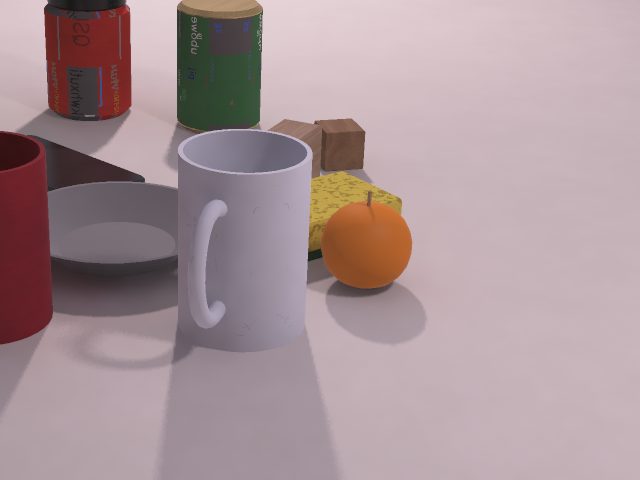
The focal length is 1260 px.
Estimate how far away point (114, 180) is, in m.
0.968
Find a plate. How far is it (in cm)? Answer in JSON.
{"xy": [114, 227], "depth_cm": 89.6}
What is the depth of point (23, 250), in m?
0.728
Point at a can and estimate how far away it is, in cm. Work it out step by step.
Position in the image: (219, 64)
Edge pixels: (177, 67), (260, 67)
Span in the image = 260 - 177 = 83 px
Real span ≈ 7.2 cm
Distance = focal length · real span / span in the image = 1260 · 7.2 / 83 = 109.3 cm
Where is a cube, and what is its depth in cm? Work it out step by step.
Position in the image: (341, 144)
Edge pixels: (321, 145), (364, 142)
Span in the image = √((364 - 321)² + (145 - 142)²) = 43 px
Real span ≈ 3.7 cm
Distance = focal length · real span / span in the image = 1260 · 3.7 / 43 = 108.4 cm
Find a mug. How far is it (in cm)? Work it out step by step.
Position in the image: (243, 238)
Edge pixels: (245, 129), (245, 351)
Span in the image = 351 - 129 = 222 px
Real span ≈ 13.6 cm
Distance = focal length · real span / span in the image = 1260 · 13.6 / 222 = 77.2 cm
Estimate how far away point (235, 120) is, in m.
1.094
